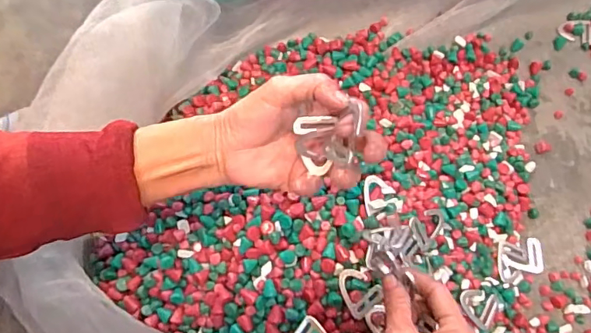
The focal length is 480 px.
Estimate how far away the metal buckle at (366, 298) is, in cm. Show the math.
Edges: (358, 270), (358, 320)
True size: about 4.5 cm
Apparent size = 320 - 270 = 50 px
Depth = focal length * true size / apparent size = 480 * 4.5 / 50 = 43.2 cm
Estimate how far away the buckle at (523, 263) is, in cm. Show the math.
Edges: (506, 239), (506, 284)
True size: about 4.8 cm
Apparent size = 284 - 239 = 45 px
Depth = focal length * true size / apparent size = 480 * 4.8 / 45 = 51.2 cm
